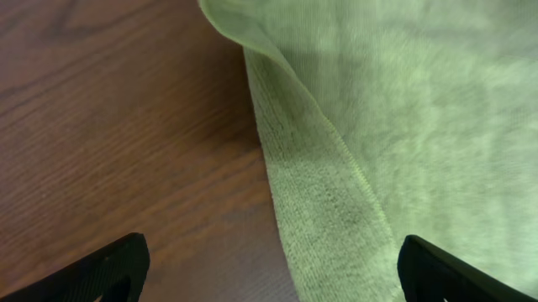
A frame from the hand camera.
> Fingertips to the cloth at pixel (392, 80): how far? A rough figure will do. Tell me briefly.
The Euclidean distance from the gripper fingertips to the cloth at pixel (392, 80) is 19 centimeters.
